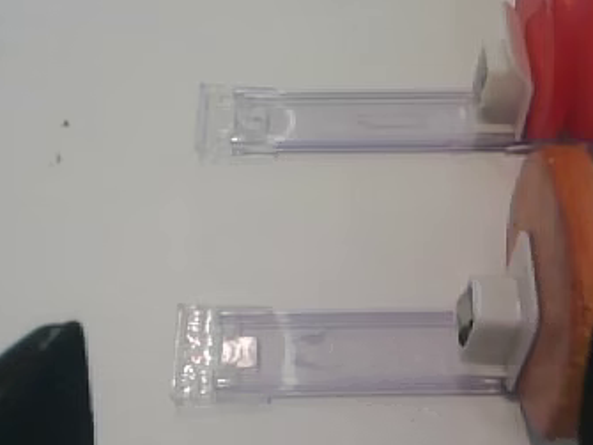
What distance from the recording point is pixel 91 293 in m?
0.355

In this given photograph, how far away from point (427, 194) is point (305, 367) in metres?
0.095

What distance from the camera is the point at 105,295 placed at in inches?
13.96

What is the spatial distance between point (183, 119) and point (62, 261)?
0.085 meters

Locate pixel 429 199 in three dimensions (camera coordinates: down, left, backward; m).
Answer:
(-0.010, -0.058, -0.375)

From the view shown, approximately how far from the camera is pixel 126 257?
14.30 inches

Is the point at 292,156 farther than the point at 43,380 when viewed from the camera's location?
Yes

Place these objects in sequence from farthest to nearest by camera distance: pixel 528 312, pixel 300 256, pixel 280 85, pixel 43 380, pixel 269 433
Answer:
pixel 280 85 → pixel 300 256 → pixel 269 433 → pixel 528 312 → pixel 43 380

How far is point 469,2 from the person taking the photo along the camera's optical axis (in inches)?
17.09

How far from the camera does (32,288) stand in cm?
35.8

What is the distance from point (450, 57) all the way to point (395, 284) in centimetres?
12.8

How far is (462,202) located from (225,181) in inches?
4.10

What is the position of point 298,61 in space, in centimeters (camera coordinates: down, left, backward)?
(-7.8, -0.1, -41.8)

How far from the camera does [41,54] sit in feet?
1.398

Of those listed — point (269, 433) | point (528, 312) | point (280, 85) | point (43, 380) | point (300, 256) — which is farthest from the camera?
point (280, 85)

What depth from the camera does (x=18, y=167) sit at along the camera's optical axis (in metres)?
0.390

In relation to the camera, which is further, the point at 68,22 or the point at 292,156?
the point at 68,22

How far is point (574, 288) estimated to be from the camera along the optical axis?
247 mm

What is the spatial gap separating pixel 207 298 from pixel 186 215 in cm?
4.1

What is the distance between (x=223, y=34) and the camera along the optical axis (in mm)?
428

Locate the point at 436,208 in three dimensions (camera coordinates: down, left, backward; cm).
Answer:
(-0.6, -6.0, -37.2)
